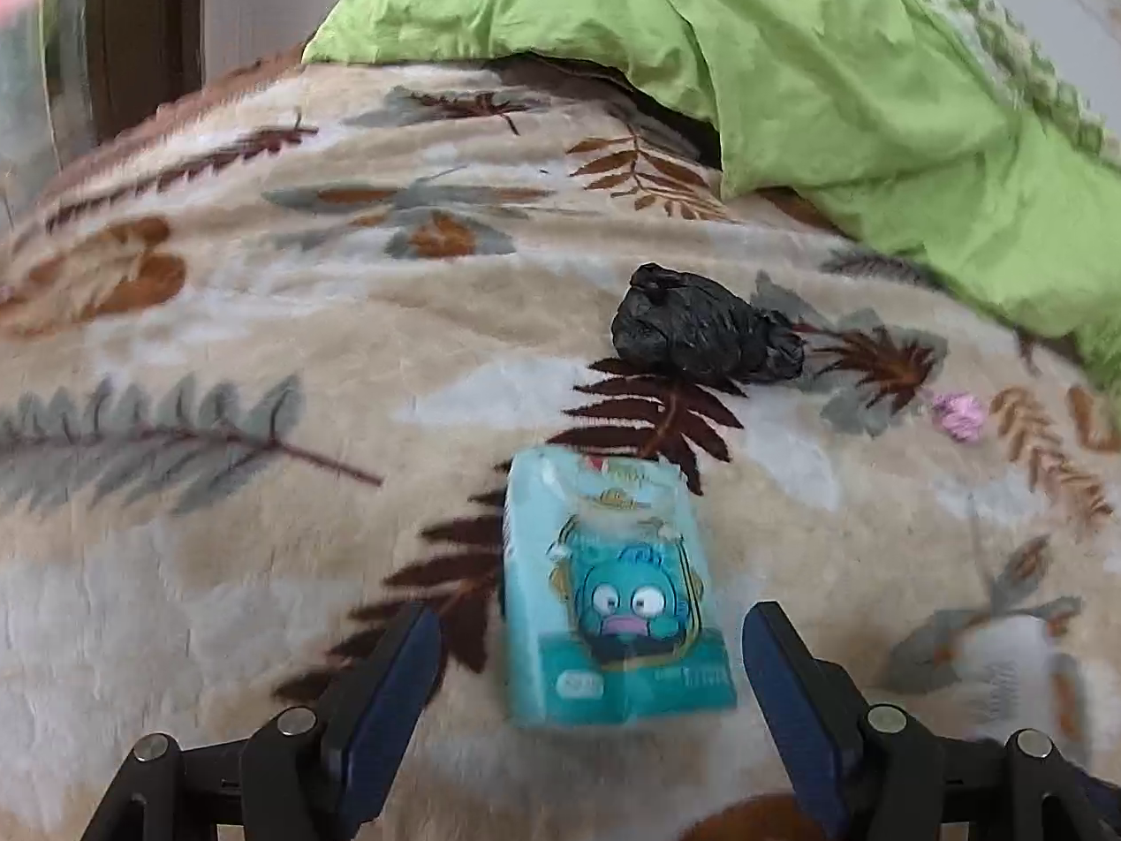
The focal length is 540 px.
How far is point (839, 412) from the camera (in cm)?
23.5
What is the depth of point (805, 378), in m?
0.243
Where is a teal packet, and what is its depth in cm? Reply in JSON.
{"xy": [611, 627], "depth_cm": 12.2}
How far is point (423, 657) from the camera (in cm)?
10.1
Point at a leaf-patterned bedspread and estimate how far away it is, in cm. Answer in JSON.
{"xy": [219, 416], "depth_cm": 15.1}
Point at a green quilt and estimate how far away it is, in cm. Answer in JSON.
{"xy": [778, 17], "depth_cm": 27.8}
